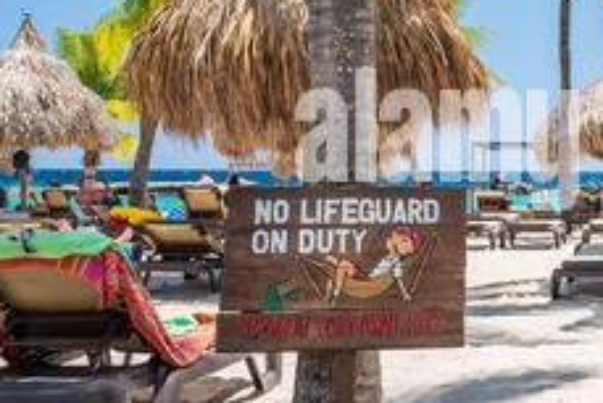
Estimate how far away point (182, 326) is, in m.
5.455
